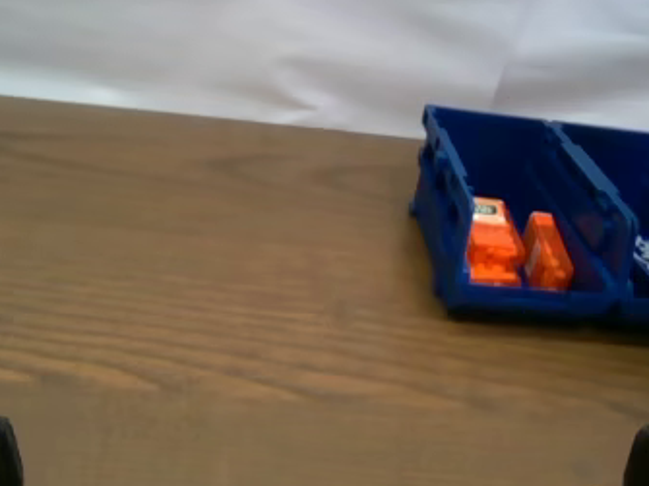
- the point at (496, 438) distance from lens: 0.326 m
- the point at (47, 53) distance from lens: 0.590 m
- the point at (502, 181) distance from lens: 0.510 m
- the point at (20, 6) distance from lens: 0.566 m
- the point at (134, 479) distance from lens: 0.278 m
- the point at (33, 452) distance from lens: 0.282 m
